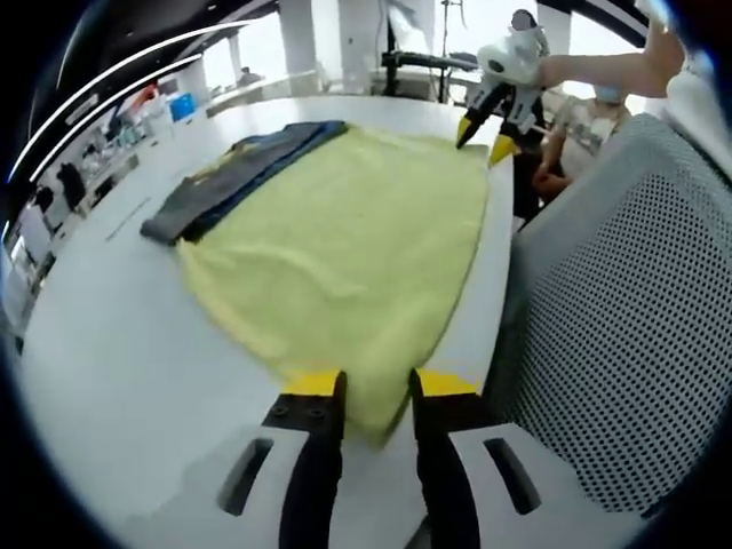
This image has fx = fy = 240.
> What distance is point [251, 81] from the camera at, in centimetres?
303.9
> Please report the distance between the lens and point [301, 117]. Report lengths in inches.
17.9
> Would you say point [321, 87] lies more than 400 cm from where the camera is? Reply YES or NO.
NO.
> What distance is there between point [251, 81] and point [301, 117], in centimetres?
461.6
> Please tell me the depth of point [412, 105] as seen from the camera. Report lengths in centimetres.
48.4
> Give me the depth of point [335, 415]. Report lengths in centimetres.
8.0
